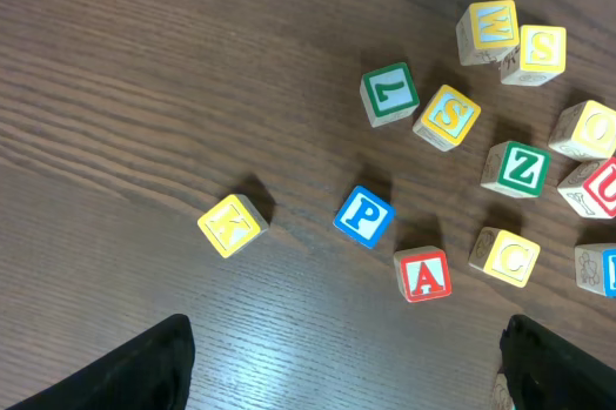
Q1. How far forward must the end effector still travel before its fingertips draw even with the blue block near (363, 219)? Tell me briefly.
A1. Something like 14.2 cm.

Q2. Which direction, left or right, aligns the end effector with the blue block near (363, 219)? Tell me briefly.
A2. Should be right.

Q3. Side of the cube near (519, 161) with respect to the end effector: left or right? Tell me briefly.
A3. right

Q4. How far is the cube near (519, 161) beyond where the jaws currently end, along the gripper axis? Tell me briefly.
A4. 16.2 cm ahead.

